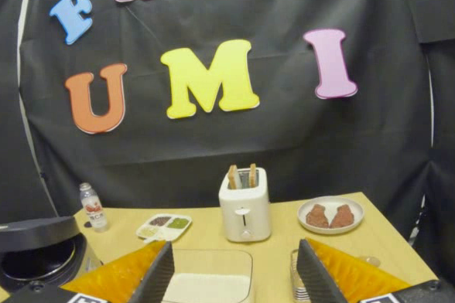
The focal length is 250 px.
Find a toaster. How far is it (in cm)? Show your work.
Location: (246, 199)
Endpoints: (221, 207), (269, 203)
Span in pixels = sqrt((269 - 221)^2 + (207 - 203)^2) = 48 px
Actual span: about 11.9 cm
Distance from the camera = focal length * actual span / span in pixels = 250 * 11.9 / 48 = 62.0 cm
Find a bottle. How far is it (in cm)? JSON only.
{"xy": [87, 194], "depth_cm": 69.0}
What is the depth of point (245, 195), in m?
0.609
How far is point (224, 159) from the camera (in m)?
0.948
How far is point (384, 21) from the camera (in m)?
0.800
